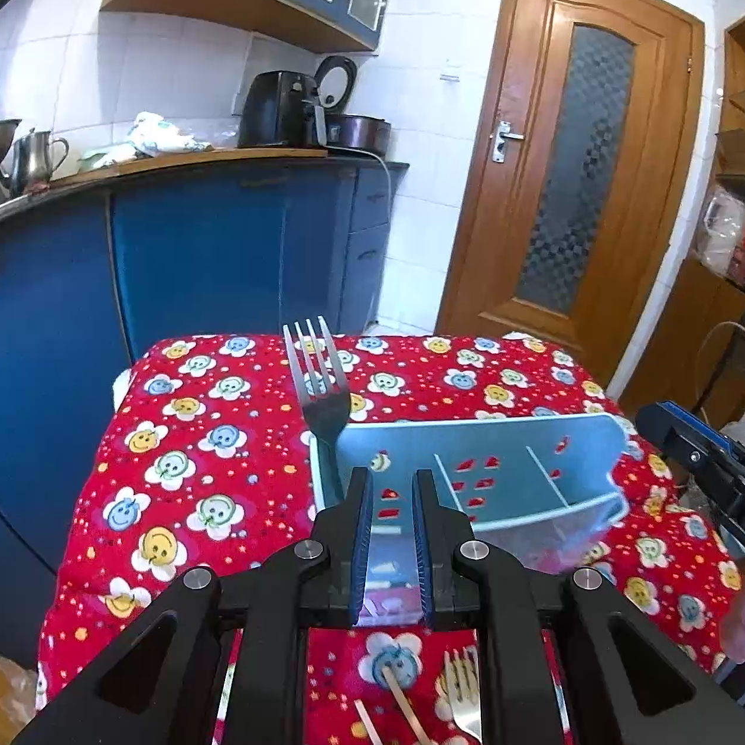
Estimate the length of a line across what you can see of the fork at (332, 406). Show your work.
Actual size ≈ 2.2 cm
Edges: (302, 415), (350, 401)
Size in the image = √((350 − 302)² + (415 − 401)²) = 50 px
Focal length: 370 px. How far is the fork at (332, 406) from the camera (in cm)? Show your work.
Distance from the camera = focal length × actual size ÷ size in the image = 370 × 2.2 ÷ 50 = 16.3 cm
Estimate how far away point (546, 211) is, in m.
1.232
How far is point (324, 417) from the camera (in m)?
0.157
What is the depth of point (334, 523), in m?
0.088
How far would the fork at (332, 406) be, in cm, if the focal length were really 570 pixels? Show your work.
Distance from the camera = focal length × actual size ÷ size in the image = 570 × 2.2 ÷ 50 = 25.1 cm
